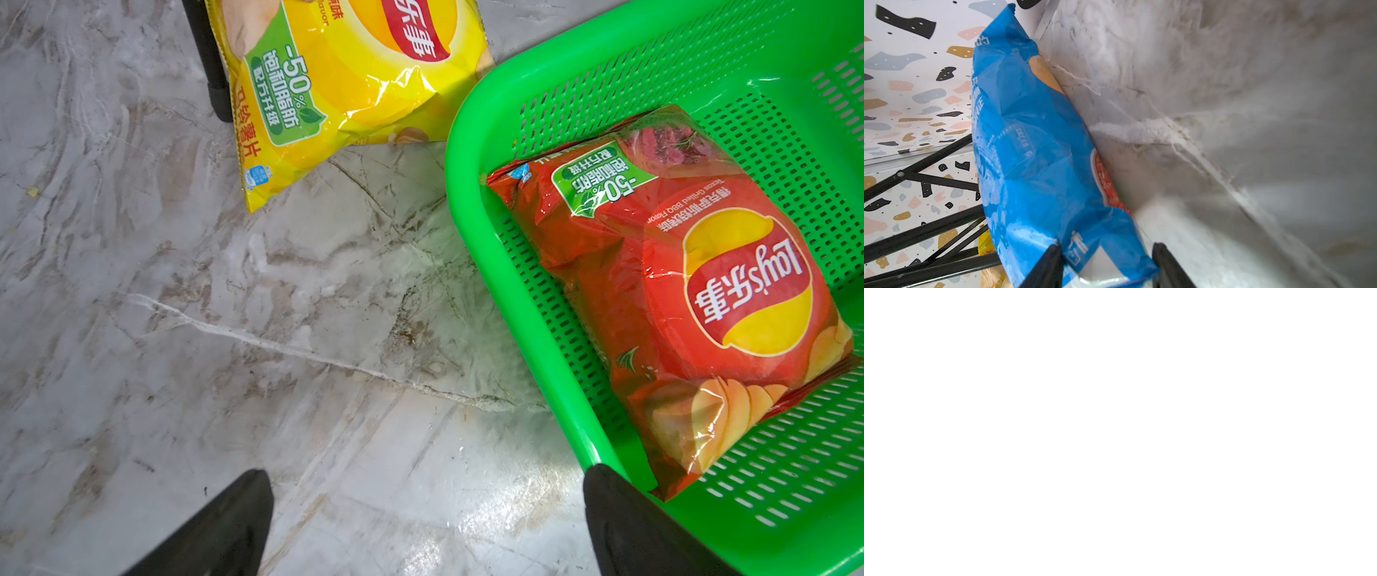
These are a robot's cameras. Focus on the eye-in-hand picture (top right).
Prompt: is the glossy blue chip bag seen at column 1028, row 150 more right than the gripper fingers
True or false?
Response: false

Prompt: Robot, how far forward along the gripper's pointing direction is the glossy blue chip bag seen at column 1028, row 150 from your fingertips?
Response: roughly 3.6 centimeters

